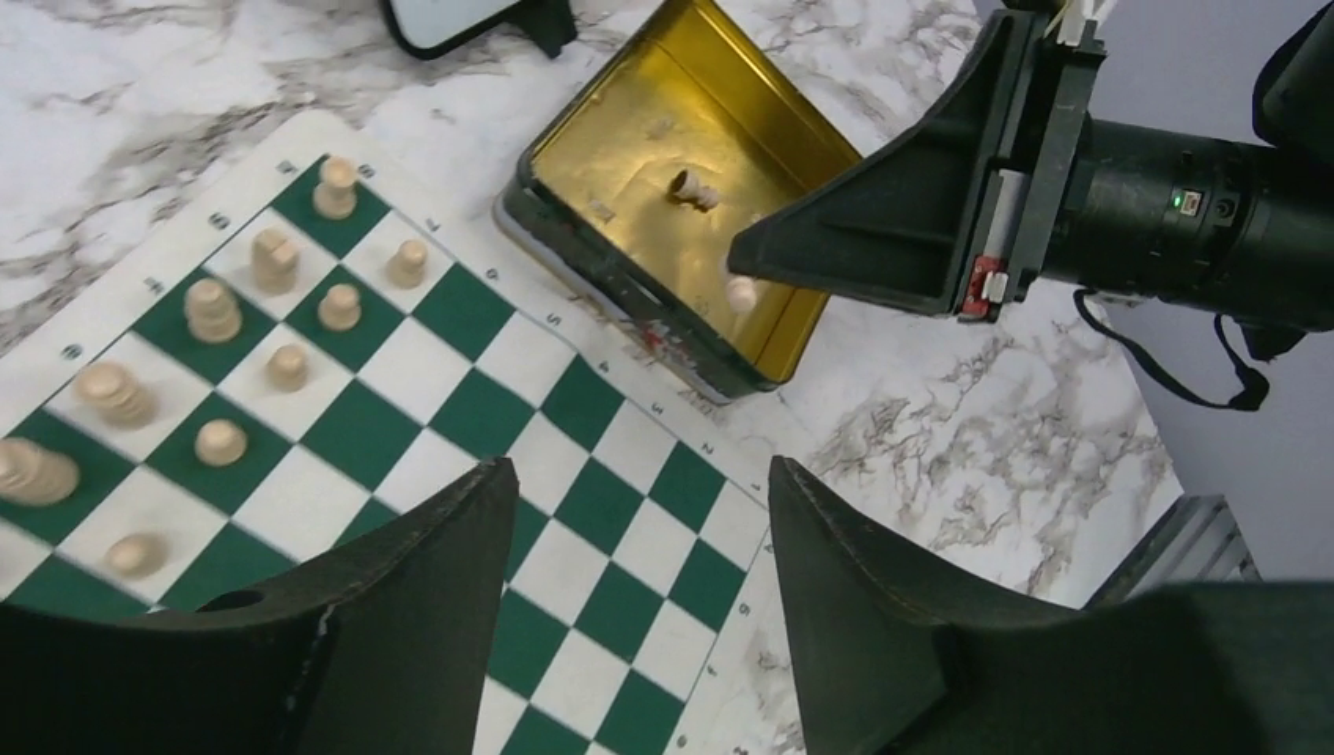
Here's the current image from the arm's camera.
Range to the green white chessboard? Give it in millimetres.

Roughly 292 millimetres from the viewpoint.

